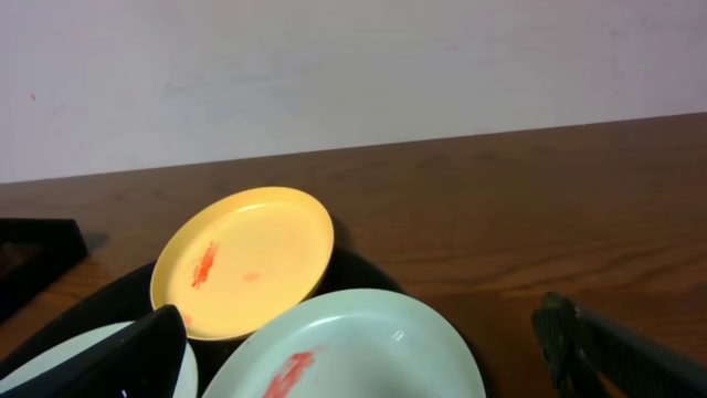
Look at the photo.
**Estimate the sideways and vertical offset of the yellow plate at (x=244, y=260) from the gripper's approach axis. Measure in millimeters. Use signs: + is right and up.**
-109, -138

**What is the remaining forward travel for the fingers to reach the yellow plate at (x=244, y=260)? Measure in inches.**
9.1

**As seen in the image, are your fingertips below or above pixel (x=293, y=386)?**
above

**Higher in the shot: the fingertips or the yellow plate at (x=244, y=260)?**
the yellow plate at (x=244, y=260)

